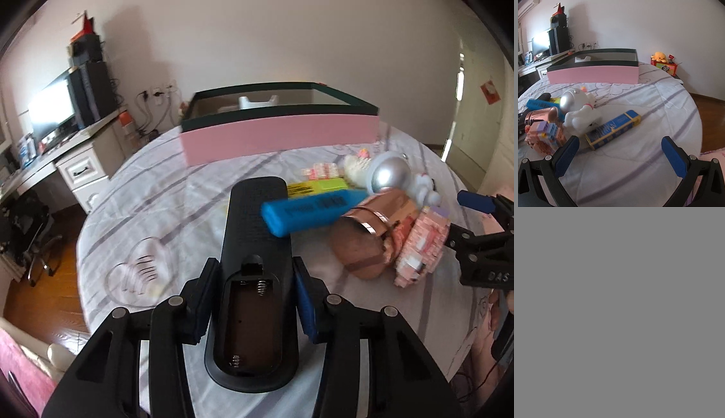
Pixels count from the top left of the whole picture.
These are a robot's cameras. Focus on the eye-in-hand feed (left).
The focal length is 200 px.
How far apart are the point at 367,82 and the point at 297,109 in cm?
164.2

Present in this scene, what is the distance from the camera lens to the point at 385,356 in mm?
41

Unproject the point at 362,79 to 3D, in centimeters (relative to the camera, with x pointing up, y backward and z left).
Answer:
(108.2, -116.9, -90.5)

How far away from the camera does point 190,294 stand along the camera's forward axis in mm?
78

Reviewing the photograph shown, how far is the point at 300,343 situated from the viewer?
0.09 metres

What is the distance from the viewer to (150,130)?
1159 millimetres

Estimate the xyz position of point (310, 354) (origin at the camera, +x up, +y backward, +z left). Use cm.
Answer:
(-7.3, -7.9, -3.0)

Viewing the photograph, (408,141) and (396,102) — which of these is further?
(396,102)

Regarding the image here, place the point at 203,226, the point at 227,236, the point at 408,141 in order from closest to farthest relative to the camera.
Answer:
the point at 227,236 < the point at 203,226 < the point at 408,141

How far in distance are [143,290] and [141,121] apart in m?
1.38

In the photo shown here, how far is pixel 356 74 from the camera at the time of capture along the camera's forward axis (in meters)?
1.14

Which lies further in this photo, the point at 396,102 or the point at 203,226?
the point at 396,102

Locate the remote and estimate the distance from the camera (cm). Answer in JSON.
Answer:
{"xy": [254, 257], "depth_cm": 10.4}

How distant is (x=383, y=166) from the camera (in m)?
0.12

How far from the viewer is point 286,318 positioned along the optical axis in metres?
0.08

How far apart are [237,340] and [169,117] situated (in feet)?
4.57

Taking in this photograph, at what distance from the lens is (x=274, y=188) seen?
0.465 feet

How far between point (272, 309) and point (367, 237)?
61 millimetres
